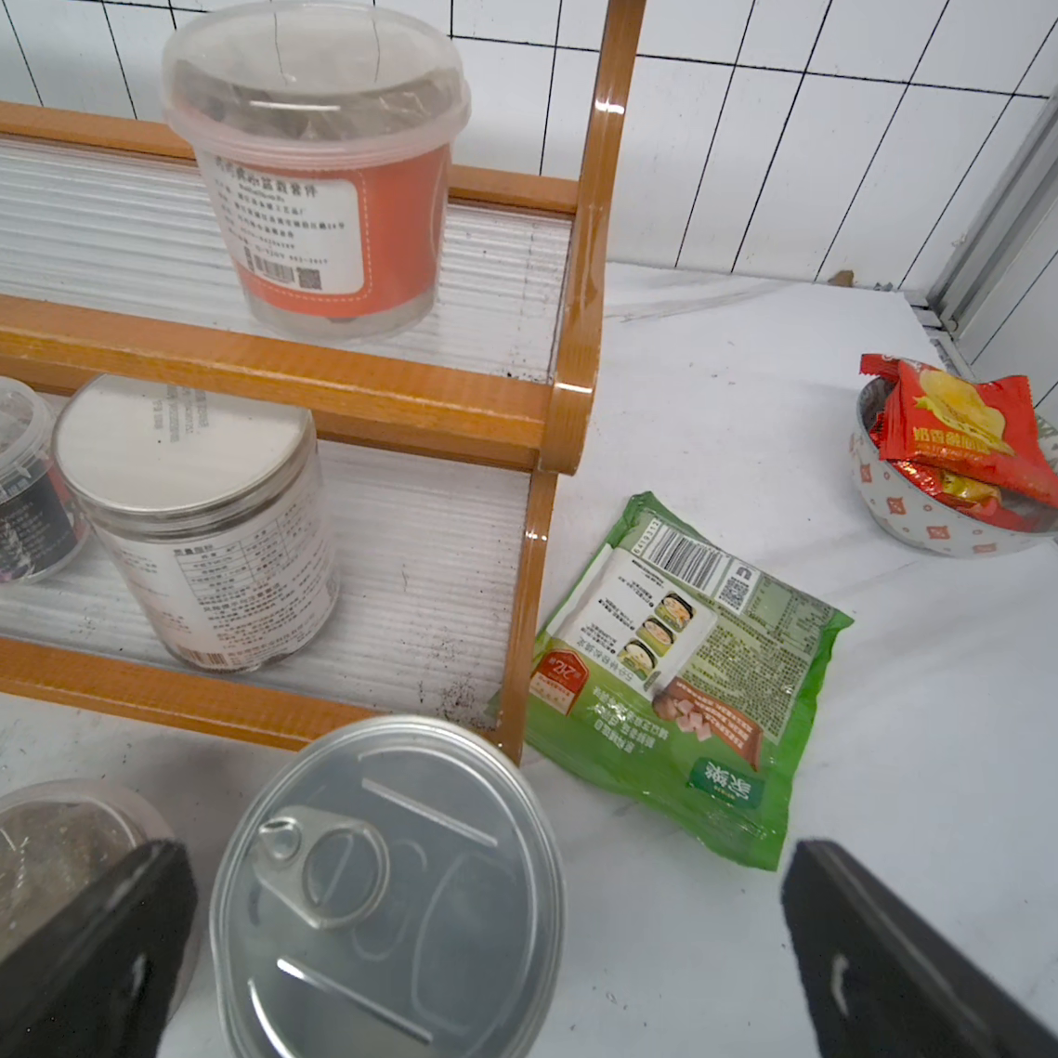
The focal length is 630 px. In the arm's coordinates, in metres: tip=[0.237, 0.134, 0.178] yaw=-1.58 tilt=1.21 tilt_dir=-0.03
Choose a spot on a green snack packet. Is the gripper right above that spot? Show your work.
Green snack packet: at (683, 651)
Going straight down, the gripper lands at: (484, 942)
Gap right in the picture ≈ 0.098 m
Gap up in the picture ≈ 0.134 m
Picture right, in the arm's axes = (cos(yaw), sin(yaw)) = (cos(-1.58), sin(-1.58)) = (-0.009, -1.000)
Picture up, in the arm's axes = (-sin(yaw), cos(yaw)) = (1.000, -0.009)
Move = gap right * picture right + gap up * picture up = 0.098 * (-0.009, -1.000) + 0.134 * (1.000, -0.009) = (0.133, -0.099) m
New position = tip + move = (0.237, 0.134) + (0.133, -0.099) = (0.370, 0.035) m
Length of the move = sqrt(0.133^2 + (-0.099)^2) = 0.166 m
Lined up (within 0.02 m)? 0.166 >= 0.02, so no
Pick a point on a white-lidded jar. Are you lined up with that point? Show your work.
White-lidded jar: at (188, 469)
Going straight down, the gripper lands at: (484, 942)
Gap right in the picture ≈ -0.102 m
Gap up in the picture ≈ 0.126 m
Picture right, in the arm's axes = (cos(yaw), sin(yaw)) = (cos(-1.58), sin(-1.58)) = (-0.009, -1.000)
Picture up, in the arm's axes = (-sin(yaw), cos(yaw)) = (1.000, -0.009)
Move = gap right * picture right + gap up * picture up = -0.102 * (-0.009, -1.000) + 0.126 * (1.000, -0.009) = (0.127, 0.101) m
New position = tip + move = (0.237, 0.134) + (0.127, 0.101) = (0.364, 0.235) m
Length of the move = sqrt(0.127^2 + 0.101^2) = 0.162 m
Lined up (within 0.02 m)? 0.162 >= 0.02, so no
